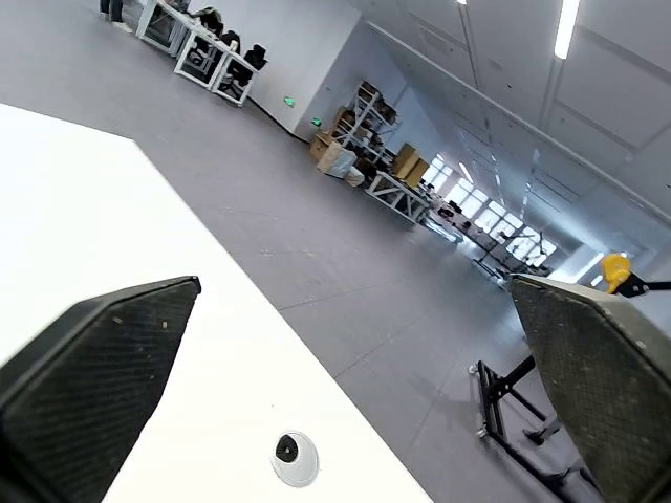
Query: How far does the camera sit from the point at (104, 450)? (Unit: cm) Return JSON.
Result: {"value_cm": 6.4}
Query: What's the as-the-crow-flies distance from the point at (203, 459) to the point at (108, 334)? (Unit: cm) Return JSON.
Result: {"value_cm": 27.6}
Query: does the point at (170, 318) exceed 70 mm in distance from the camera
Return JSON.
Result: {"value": true}
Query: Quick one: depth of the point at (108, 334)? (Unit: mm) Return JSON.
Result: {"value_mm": 64}
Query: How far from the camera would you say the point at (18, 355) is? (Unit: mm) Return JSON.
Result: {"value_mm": 54}
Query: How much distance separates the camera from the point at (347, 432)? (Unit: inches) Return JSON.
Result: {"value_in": 15.7}
